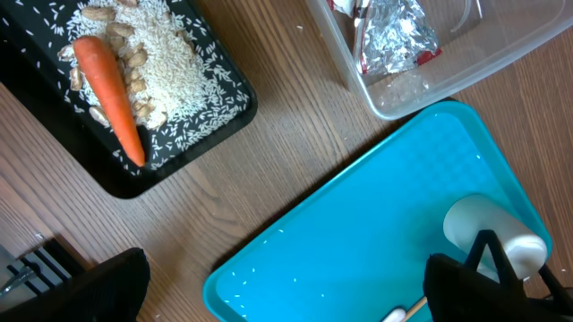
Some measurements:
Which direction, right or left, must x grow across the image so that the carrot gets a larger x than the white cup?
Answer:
left
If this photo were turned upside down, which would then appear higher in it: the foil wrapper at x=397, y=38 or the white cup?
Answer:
the white cup
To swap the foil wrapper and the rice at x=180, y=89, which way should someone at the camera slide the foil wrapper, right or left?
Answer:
left
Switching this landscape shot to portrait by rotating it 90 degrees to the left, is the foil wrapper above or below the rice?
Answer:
above
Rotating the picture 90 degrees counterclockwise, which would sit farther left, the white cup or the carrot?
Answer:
the carrot
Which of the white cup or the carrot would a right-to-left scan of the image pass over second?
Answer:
the carrot
